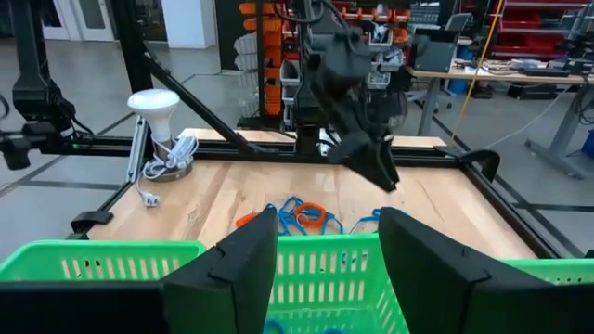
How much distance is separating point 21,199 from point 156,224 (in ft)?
6.855

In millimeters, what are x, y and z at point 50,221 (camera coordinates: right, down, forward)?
(-1460, 311, 1739)

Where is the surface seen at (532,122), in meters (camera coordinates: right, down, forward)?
(2.678, -0.522, 3.380)

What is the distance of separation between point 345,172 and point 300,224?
217 mm

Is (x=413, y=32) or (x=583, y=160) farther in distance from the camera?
(x=583, y=160)

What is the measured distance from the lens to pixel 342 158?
397 mm

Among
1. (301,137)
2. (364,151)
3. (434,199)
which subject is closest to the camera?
(364,151)

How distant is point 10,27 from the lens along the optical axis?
0.574 m

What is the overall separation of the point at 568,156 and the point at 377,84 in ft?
6.666

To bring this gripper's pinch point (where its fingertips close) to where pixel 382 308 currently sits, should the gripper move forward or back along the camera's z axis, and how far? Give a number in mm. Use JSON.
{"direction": "forward", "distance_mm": 92}

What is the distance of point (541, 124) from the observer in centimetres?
334.9

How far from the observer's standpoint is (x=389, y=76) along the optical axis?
2.169 m

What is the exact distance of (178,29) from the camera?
4994 mm

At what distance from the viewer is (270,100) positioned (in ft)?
8.756

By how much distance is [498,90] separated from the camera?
4.345 meters

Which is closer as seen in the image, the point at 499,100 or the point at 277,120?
the point at 277,120

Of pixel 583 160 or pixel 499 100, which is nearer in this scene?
pixel 583 160

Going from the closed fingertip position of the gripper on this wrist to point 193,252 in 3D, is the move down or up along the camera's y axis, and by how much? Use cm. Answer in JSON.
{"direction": "down", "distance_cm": 3.5}

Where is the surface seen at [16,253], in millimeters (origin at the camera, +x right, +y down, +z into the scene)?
(-167, 51, 176)

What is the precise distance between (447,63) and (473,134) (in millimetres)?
1284

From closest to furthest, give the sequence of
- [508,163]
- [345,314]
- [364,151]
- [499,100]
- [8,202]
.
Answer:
[345,314] → [364,151] → [8,202] → [508,163] → [499,100]

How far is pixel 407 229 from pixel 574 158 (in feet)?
11.712

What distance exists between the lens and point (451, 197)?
0.601 meters

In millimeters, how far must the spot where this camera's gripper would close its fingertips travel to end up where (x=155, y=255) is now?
136

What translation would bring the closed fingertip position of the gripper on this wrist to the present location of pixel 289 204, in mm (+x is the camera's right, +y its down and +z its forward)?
(-28, 50, 460)

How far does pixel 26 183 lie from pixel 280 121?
1.915 metres

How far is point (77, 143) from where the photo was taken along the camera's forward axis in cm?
72.3
